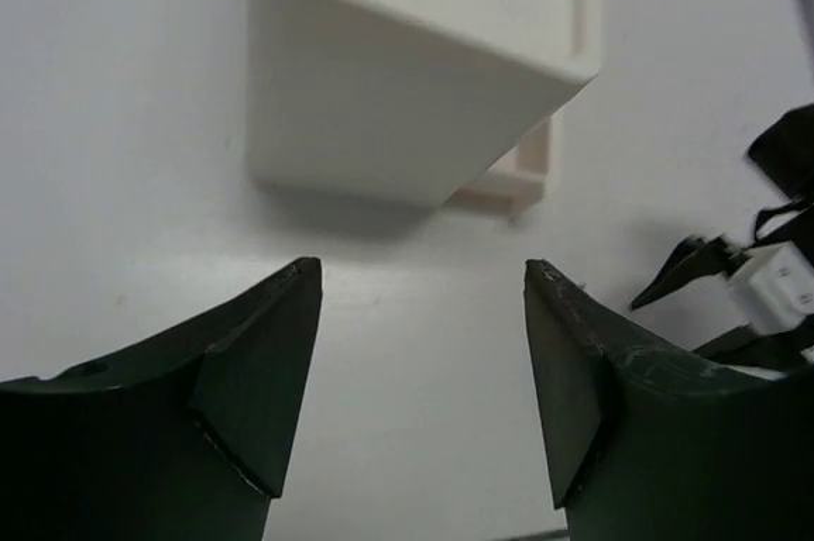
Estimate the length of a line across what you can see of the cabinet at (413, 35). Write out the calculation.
Physical size ≈ 19.6 cm
Opposite edges: (248, 35), (601, 35)
Size in pixels = 601 - 248 = 353 px
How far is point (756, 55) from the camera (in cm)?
74.1
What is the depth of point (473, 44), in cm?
27.5
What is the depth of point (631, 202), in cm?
60.3
